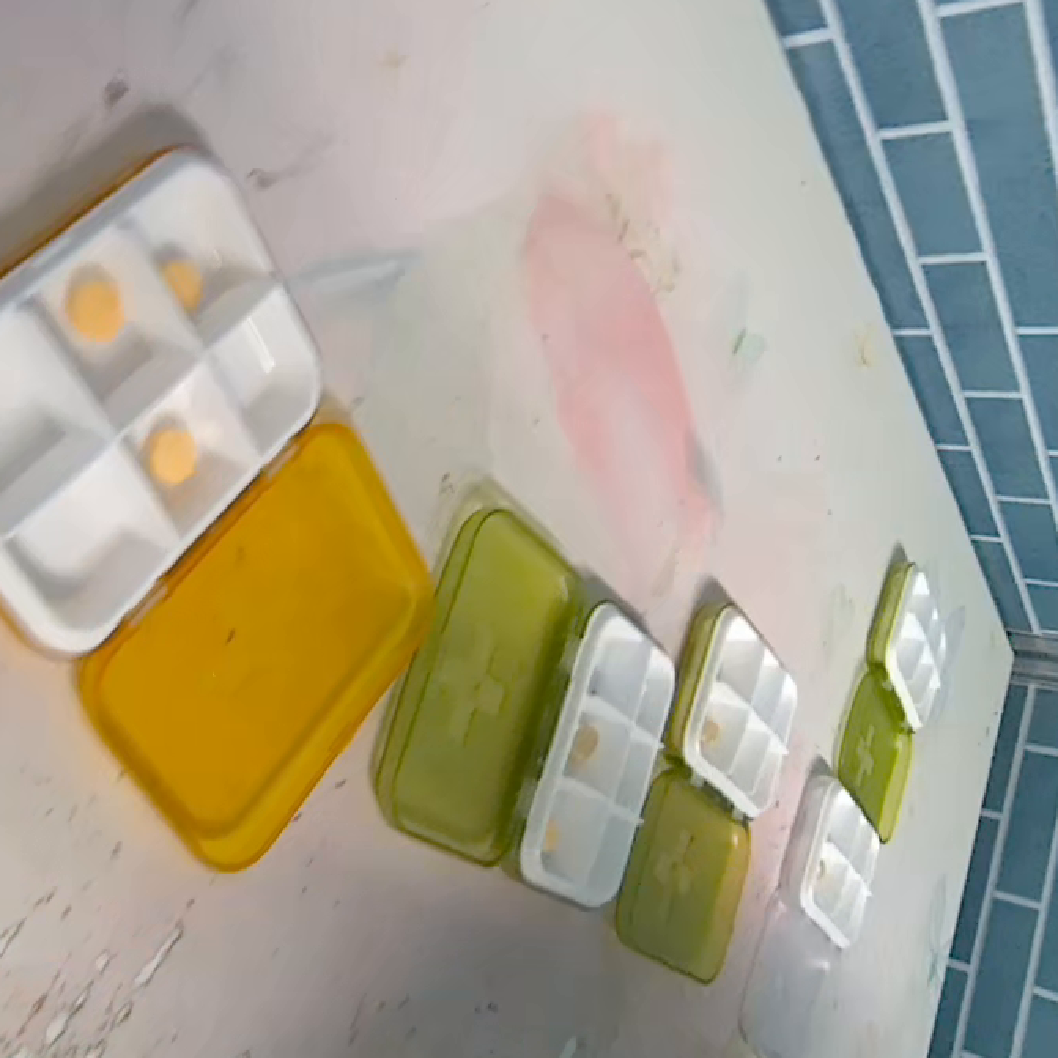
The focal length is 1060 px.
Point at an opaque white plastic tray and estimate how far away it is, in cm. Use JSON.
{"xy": [27, 408], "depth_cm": 21.5}
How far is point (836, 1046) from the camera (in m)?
0.654
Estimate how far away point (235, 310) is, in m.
0.248
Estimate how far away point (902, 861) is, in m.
0.721
